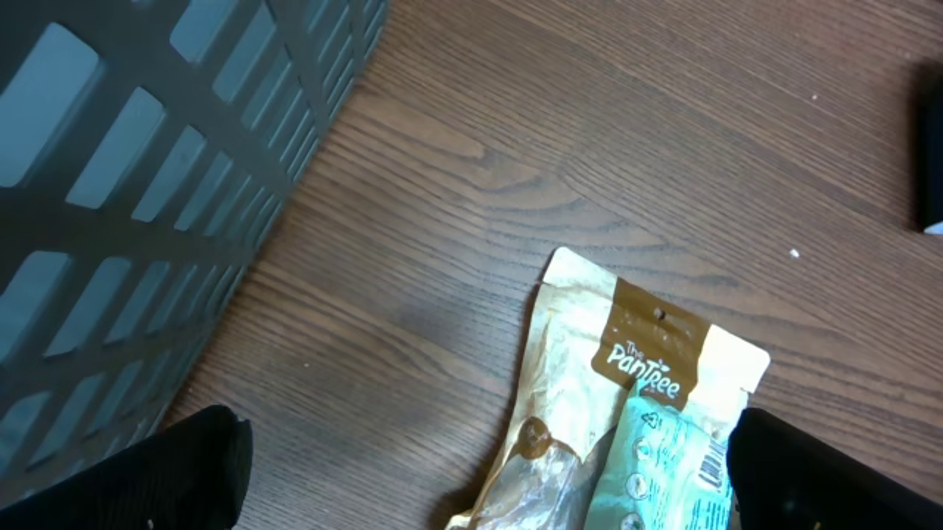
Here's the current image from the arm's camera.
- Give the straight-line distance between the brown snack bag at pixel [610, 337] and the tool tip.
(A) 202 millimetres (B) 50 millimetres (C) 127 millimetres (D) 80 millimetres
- A
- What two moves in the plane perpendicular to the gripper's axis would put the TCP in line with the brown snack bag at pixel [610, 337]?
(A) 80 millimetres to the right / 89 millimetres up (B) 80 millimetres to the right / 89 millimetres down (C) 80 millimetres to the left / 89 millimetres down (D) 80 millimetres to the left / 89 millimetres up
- B
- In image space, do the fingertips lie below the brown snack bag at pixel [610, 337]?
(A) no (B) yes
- B
